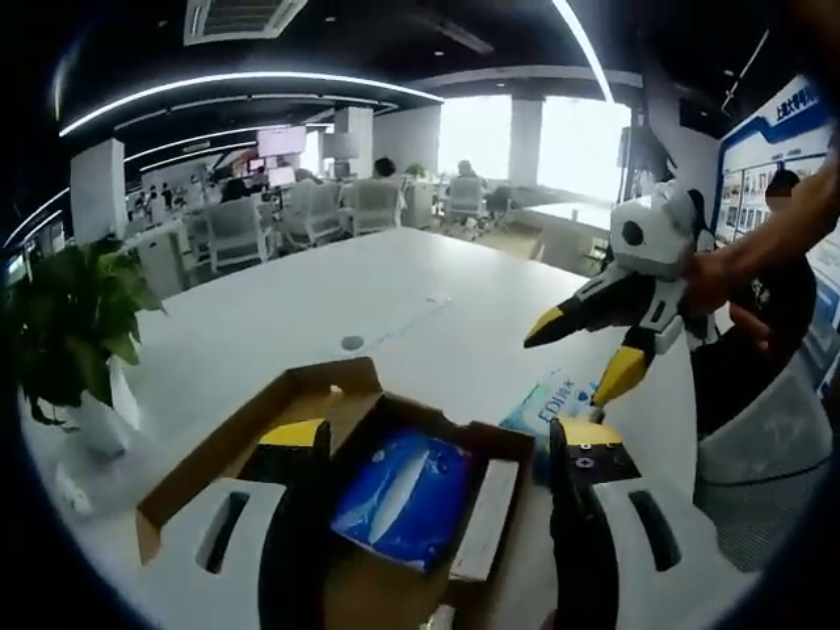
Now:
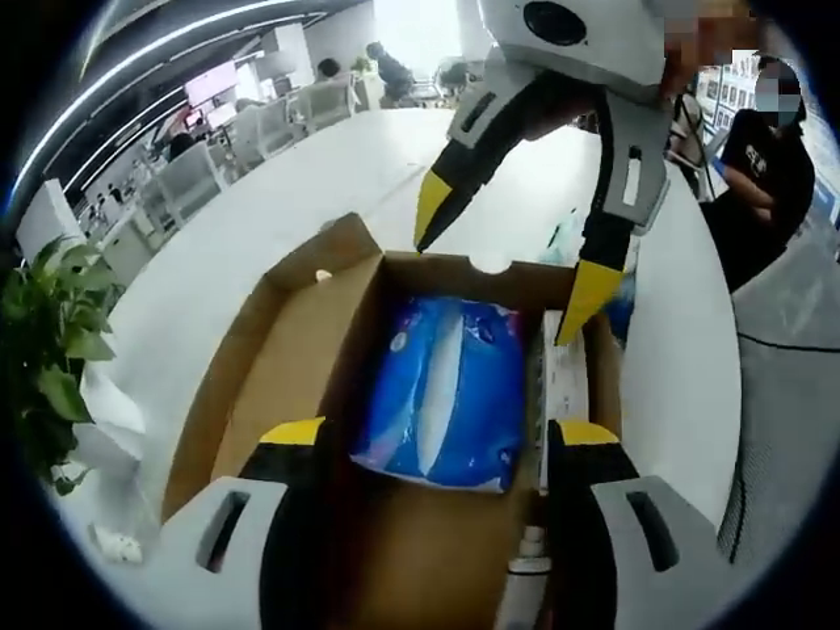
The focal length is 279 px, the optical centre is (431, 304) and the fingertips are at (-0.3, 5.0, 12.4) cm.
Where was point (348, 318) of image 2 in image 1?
[346, 432]
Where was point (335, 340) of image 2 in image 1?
[333, 444]
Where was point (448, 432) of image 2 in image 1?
[395, 521]
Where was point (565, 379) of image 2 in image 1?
[489, 508]
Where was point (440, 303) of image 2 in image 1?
[414, 438]
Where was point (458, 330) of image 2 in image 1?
[423, 459]
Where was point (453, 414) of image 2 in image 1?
[402, 511]
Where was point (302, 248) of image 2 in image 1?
[324, 366]
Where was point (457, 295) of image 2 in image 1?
[429, 435]
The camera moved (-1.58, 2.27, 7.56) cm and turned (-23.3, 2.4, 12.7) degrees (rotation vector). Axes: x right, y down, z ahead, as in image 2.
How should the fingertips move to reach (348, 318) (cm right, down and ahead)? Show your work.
In image 1: (346, 432)
Lens distortion: too large to triangulate
Depth ≈ 16.4 cm
Right of the camera ≈ -5.1 cm
Down from the camera ≈ 0.8 cm
Offset = (right, down, depth) - fingertips = (-5.1, 0.8, 16.4) - (-0.3, 5.0, 12.4) = (-4.8, -4.2, 4.0) cm
Between the fingers? no
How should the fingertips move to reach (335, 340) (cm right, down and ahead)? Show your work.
In image 1: (333, 444)
Lens distortion: too large to triangulate
Depth ≈ 15.7 cm
Right of the camera ≈ -5.7 cm
Down from the camera ≈ 2.1 cm
Offset = (right, down, depth) - fingertips = (-5.7, 2.1, 15.7) - (-0.3, 5.0, 12.4) = (-5.4, -2.9, 3.3) cm
Between the fingers? no
